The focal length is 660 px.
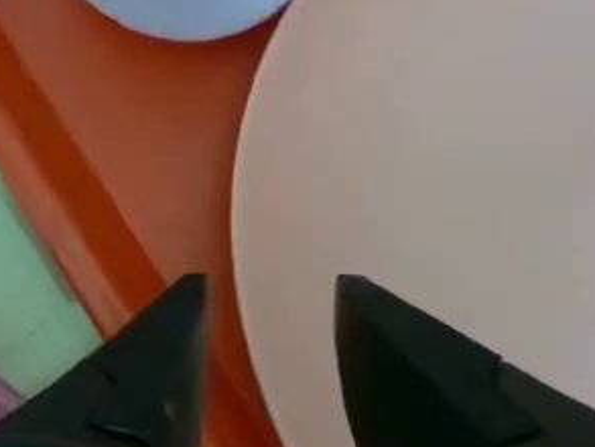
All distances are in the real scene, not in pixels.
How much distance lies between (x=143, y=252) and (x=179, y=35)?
6.5cm

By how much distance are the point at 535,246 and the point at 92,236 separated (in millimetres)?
139

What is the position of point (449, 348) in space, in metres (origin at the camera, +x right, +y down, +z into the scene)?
(0.017, 0.015, 0.082)

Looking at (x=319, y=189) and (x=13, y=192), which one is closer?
(x=13, y=192)

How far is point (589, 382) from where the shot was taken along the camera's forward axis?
0.220 metres

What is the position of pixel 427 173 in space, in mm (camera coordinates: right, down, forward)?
(40, -16, 219)

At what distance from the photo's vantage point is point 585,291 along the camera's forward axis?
0.225m

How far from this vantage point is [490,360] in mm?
79

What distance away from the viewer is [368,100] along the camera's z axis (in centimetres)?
21.5

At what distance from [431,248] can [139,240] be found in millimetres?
91

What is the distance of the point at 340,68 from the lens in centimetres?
20.9

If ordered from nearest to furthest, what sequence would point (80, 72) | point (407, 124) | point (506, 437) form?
point (506, 437), point (80, 72), point (407, 124)

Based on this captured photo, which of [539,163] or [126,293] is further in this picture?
[539,163]

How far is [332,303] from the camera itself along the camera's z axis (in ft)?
0.634

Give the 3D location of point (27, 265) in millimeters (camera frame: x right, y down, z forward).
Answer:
(-78, 12, 181)

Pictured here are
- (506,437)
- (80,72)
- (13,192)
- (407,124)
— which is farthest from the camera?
(407,124)

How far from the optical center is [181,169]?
199 mm

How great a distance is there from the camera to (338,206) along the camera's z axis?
0.677 feet

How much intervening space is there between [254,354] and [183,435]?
99mm

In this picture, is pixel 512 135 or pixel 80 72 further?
pixel 512 135

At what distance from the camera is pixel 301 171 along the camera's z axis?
0.200m

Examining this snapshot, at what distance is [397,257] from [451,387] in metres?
0.141

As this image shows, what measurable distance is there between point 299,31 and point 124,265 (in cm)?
8.7
